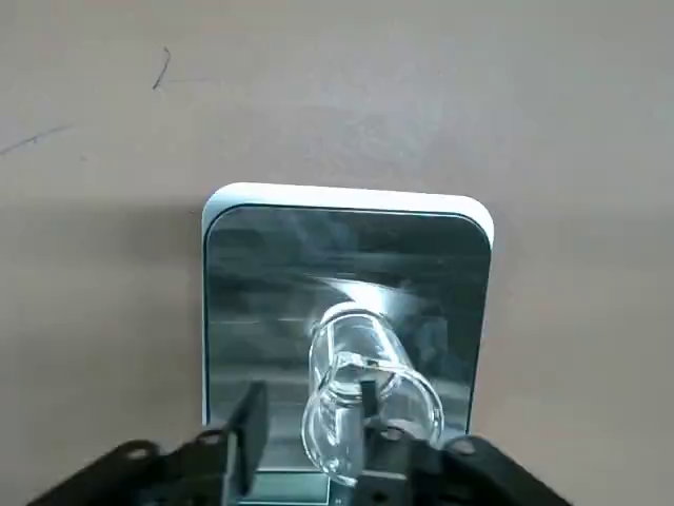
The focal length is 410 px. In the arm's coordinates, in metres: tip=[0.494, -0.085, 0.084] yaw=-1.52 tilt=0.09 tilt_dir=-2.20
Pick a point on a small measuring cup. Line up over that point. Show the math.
Small measuring cup: at (339, 414)
Where the gripper would land: (315, 393)
Gap right in the picture ≈ 0.009 m
Gap up in the picture ≈ -0.004 m
Picture right, in the arm's axes = (cos(yaw), sin(yaw)) = (cos(-1.52), sin(-1.52)) = (0.051, -0.999)
Picture up, in the arm's axes = (-sin(yaw), cos(yaw)) = (0.999, 0.051)
Move = gap right × picture right + gap up × picture up = 0.009 × (0.051, -0.999) + (-0.004) × (0.999, 0.051) = (-0.004, -0.009) m
Goal = tip + move = (0.494, -0.085) + (-0.004, -0.009) = (0.490, -0.094) m
Length of the move = √((-0.004)² + (-0.009)²) = 0.010 m
Already lined up (within 0.02 m)? 0.010 < 0.02, so yes
